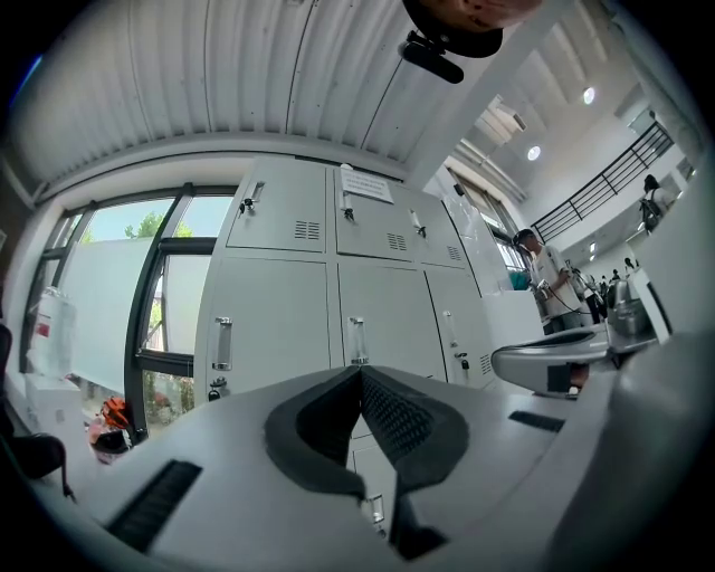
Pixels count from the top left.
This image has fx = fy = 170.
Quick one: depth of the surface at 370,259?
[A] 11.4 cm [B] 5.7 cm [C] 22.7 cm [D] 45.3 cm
D

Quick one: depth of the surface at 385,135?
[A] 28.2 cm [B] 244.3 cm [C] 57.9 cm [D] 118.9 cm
D

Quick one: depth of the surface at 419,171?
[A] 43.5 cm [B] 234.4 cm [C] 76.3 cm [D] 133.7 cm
D

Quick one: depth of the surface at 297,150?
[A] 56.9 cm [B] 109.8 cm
B

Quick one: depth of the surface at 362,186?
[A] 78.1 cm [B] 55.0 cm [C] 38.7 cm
B

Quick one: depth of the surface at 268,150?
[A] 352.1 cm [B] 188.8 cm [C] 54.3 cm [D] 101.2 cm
D

